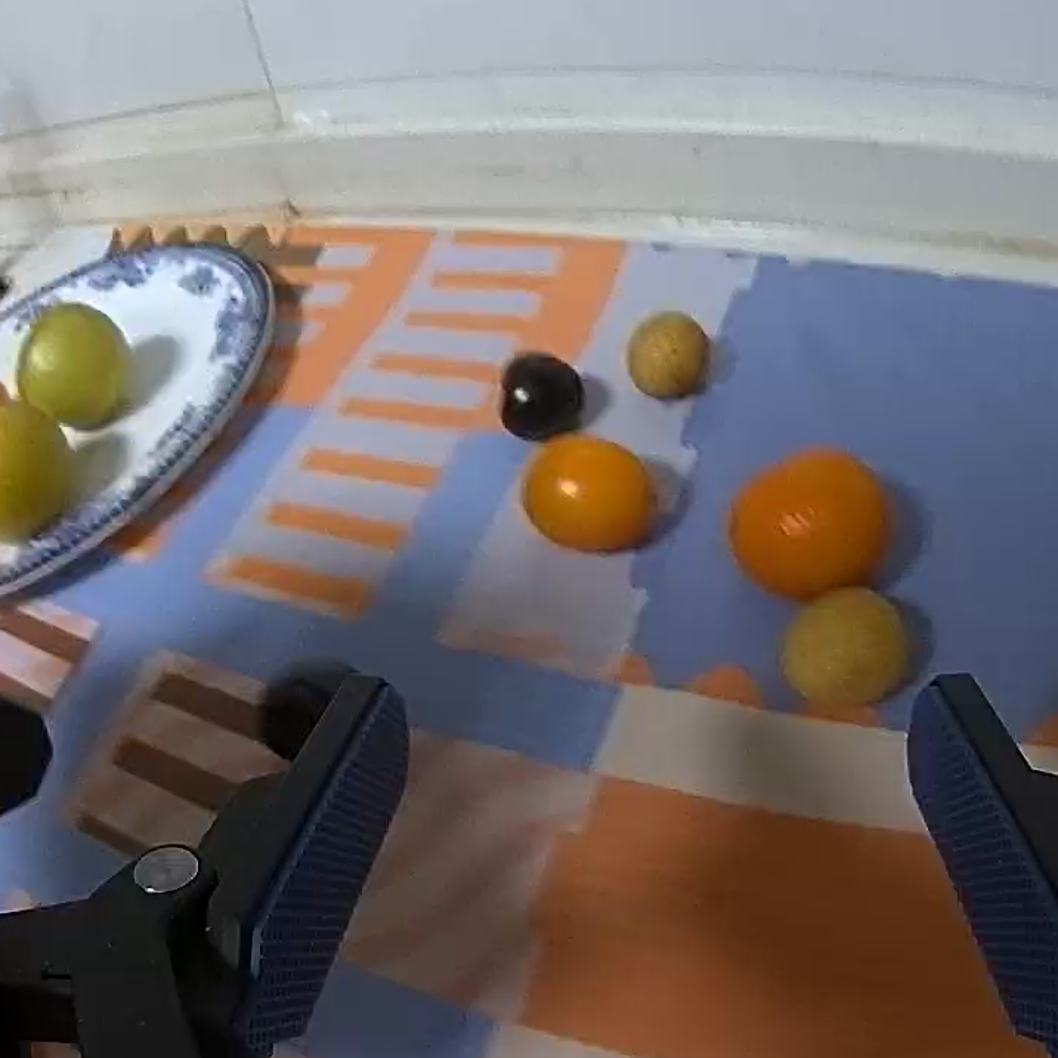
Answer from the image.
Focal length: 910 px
the depth at the yellow fruit? No need to be exact.
Roughly 195 mm.

For a two-finger grasp, how wide is the yellow fruit? No need to be exact.
Roughly 30 mm.

Would you say the blue-and-white plate or the orange is farther from the camera?
The blue-and-white plate.

